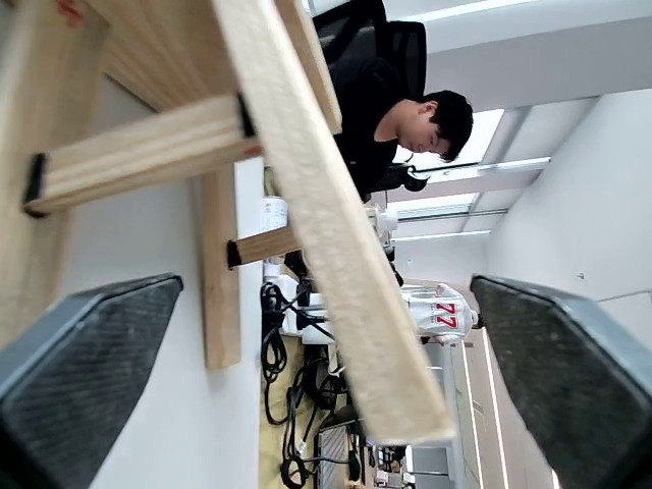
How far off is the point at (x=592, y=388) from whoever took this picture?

54 mm

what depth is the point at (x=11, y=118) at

124 mm

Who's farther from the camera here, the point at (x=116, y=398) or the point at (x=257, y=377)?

the point at (x=257, y=377)

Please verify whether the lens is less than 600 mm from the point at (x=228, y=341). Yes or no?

yes

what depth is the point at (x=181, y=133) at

121 mm

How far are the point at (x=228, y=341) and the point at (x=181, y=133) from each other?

234 mm

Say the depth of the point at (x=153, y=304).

80 mm

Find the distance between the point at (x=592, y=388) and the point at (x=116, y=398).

94 mm

